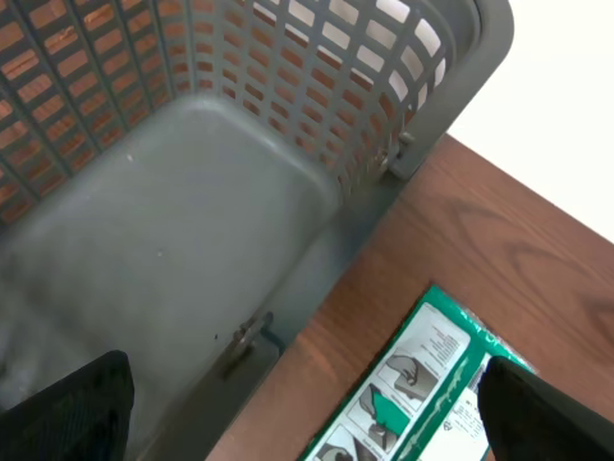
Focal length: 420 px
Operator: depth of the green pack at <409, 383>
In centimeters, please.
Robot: about 40.4 centimeters
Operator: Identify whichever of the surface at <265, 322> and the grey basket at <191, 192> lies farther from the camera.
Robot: the grey basket at <191, 192>
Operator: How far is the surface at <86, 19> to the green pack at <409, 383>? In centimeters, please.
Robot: about 42.4 centimeters
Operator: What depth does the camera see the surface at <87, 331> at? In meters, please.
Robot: about 0.384 meters
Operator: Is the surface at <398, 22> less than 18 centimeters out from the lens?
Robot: no
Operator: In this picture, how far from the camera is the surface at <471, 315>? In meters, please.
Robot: about 0.450 meters
